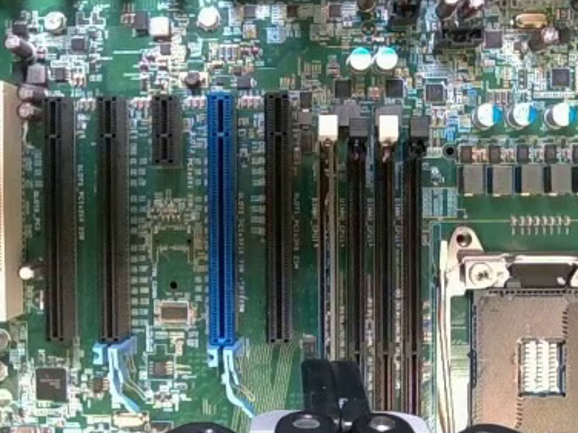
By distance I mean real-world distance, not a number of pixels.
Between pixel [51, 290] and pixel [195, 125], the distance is 8.1 cm.
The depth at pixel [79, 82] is 22.7 cm.
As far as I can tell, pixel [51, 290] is 22.1 cm from the camera.
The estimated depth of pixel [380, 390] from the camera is 22.3 cm.
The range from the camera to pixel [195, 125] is 22.7 cm.
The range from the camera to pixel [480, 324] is 22.3 cm.
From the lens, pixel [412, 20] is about 21.4 cm away.
